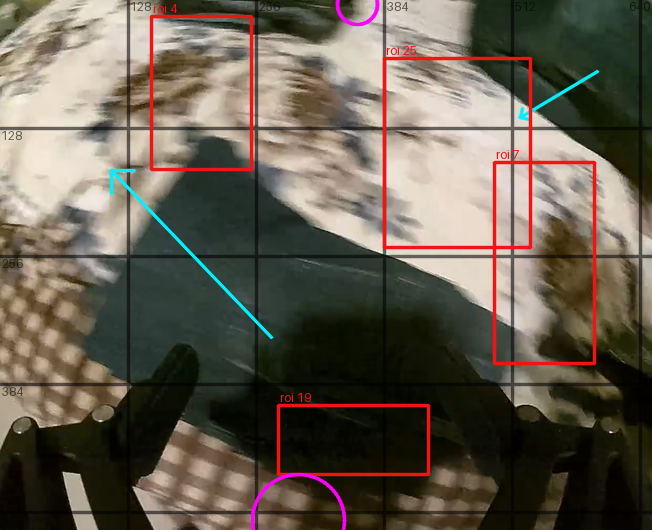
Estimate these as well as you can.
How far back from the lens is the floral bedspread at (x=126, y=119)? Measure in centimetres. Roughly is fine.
Approx. 28 cm.
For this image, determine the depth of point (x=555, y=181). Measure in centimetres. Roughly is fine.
Approx. 35 cm.
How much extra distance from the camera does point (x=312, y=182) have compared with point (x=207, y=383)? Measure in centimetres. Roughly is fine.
Approx. 8 cm.
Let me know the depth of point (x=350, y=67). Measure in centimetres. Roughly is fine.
Approx. 36 cm.
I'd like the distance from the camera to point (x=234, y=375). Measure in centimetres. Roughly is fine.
Approx. 21 cm.
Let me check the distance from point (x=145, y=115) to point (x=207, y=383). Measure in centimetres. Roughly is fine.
Approx. 29 cm.
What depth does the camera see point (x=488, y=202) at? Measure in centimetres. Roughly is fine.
Approx. 31 cm.
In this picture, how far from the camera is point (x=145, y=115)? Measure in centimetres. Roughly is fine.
Approx. 29 cm.
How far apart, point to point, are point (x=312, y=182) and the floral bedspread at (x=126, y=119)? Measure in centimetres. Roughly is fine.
Approx. 23 cm.
